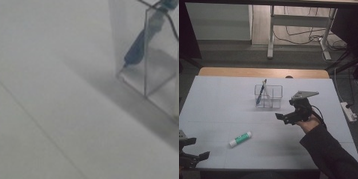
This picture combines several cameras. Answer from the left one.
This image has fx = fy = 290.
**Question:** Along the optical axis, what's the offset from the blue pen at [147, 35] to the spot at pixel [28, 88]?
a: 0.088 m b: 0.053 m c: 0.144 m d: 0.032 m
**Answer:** a

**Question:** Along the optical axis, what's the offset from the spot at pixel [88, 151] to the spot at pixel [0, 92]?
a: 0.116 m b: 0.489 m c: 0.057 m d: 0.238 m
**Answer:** c

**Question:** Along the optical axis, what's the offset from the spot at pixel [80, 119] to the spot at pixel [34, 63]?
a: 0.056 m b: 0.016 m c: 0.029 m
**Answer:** a

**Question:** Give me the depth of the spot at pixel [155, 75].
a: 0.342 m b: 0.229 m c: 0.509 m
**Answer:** b

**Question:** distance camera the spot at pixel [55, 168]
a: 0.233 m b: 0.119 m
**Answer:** a

